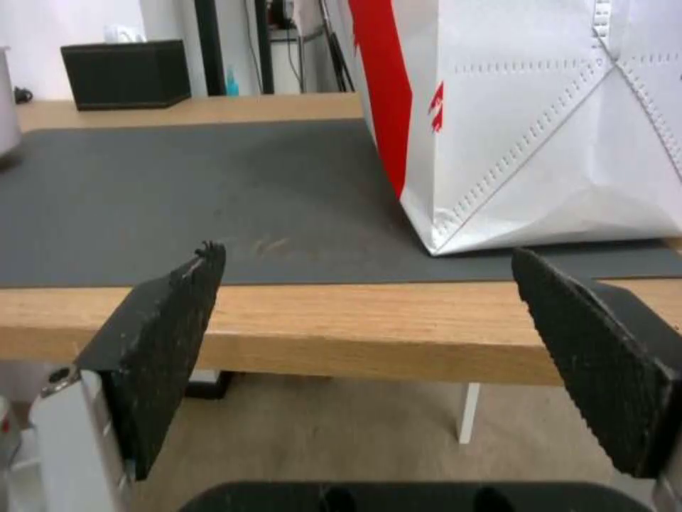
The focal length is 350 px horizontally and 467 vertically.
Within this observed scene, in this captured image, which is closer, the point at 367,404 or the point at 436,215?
the point at 436,215

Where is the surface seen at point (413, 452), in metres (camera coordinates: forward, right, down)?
(1.035, 0.218, 0.452)

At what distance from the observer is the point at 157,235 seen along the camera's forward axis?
30.7cm

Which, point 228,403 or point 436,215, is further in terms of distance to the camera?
point 228,403

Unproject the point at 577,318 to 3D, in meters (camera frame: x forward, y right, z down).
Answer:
(0.093, 0.064, 0.014)

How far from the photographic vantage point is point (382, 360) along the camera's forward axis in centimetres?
22.7

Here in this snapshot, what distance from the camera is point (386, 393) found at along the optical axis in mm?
1193

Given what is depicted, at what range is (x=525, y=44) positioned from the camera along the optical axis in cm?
22.1

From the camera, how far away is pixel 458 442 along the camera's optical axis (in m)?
1.053

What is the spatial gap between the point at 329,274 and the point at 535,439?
1083mm

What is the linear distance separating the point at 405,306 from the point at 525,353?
0.077 metres

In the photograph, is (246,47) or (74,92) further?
(246,47)

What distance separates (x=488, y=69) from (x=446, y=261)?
0.344 feet

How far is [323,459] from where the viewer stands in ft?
3.385

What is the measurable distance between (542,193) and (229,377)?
4.004ft

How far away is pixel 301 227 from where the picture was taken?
0.307 meters

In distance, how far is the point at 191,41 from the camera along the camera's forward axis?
3.261 ft
